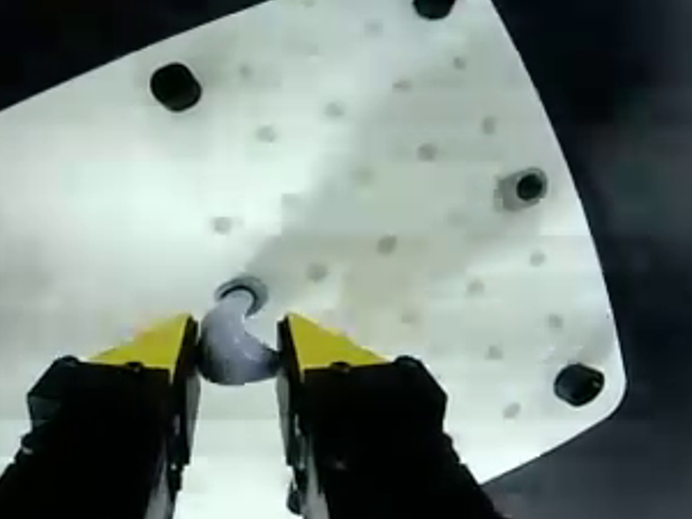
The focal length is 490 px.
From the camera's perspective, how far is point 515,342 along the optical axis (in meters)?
0.13

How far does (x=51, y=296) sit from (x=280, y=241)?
0.235ft

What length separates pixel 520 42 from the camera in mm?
140

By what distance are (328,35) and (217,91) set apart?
36 mm

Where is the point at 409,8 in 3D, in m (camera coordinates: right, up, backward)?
(0.021, 0.073, -0.131)

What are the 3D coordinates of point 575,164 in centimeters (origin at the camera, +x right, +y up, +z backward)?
(7.4, 2.6, -14.1)

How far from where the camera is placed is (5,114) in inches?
4.96

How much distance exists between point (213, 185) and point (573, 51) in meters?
0.12

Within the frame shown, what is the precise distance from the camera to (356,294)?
0.433 feet

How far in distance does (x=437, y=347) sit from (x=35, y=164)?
0.13 metres

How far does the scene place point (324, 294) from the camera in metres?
0.13

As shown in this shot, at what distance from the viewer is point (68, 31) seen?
0.13 metres

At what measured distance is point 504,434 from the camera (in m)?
0.13

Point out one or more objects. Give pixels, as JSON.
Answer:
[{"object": "ring-shaped seat", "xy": [241, 291]}, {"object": "small pale loose earbud", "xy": [229, 351]}]

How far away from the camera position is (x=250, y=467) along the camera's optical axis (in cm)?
13.2
